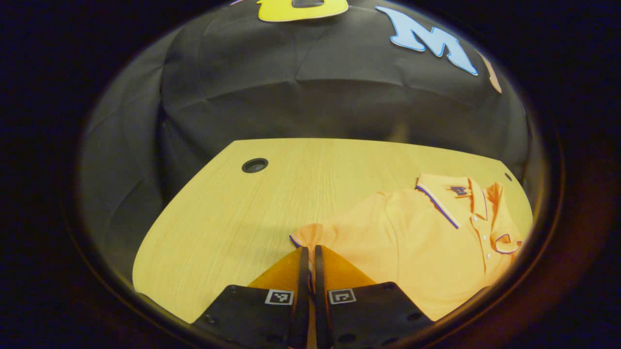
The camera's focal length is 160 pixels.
So how far away from us is the spot at (416, 129) in this picture? Give it in m. Tell me briefly.
0.367 m.

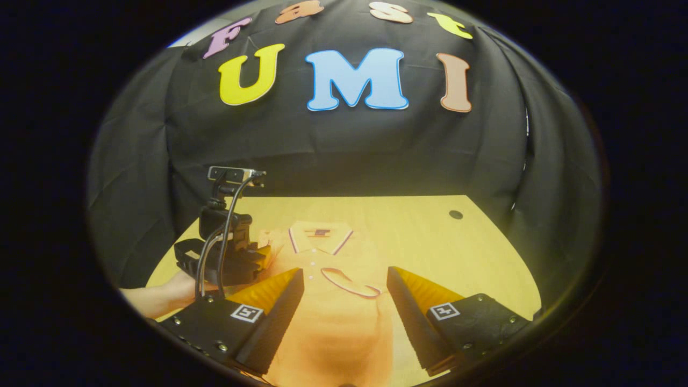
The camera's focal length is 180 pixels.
So how far away from us is the spot at (403, 135) in this picture? Give it in m. Tell me briefly.
0.544 m.

